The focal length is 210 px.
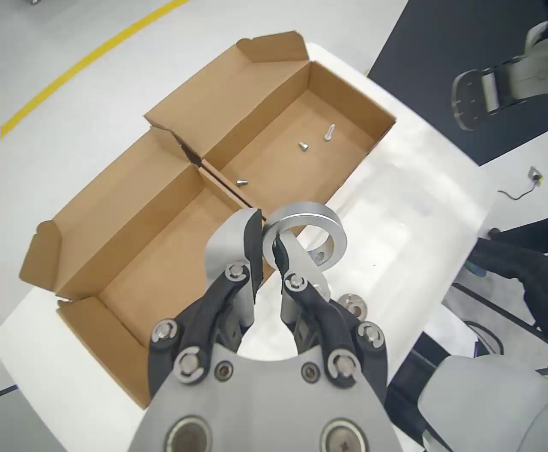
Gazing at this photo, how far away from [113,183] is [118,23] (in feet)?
5.949

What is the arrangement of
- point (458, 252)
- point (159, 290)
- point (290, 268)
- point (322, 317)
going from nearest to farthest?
point (322, 317) < point (290, 268) < point (159, 290) < point (458, 252)

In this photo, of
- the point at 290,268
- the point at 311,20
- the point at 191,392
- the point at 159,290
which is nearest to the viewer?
the point at 191,392

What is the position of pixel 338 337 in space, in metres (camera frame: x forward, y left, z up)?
(0.067, -0.024, -0.036)

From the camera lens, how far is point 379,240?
1.321 feet

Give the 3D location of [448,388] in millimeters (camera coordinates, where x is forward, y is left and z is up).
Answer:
(341, -336, -294)

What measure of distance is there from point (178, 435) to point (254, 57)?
0.678m

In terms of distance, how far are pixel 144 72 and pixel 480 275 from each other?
2.405 meters

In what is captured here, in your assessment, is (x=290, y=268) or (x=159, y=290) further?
(x=159, y=290)

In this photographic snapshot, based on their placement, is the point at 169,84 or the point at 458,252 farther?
the point at 169,84

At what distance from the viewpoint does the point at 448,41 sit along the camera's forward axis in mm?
668

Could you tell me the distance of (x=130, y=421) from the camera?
0.322 meters

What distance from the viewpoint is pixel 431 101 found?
2.853 ft

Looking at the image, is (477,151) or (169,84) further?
(169,84)

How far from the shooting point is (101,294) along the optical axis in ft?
1.189

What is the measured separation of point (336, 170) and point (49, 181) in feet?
5.177

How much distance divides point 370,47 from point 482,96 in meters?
1.855

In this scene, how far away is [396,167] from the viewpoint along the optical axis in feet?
1.435

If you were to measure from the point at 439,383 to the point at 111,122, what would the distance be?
1815 mm

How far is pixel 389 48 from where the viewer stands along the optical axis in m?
0.860

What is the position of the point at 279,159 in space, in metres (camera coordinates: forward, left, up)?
(0.430, -0.026, 0.147)

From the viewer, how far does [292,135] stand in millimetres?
442

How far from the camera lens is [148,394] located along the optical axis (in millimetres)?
285
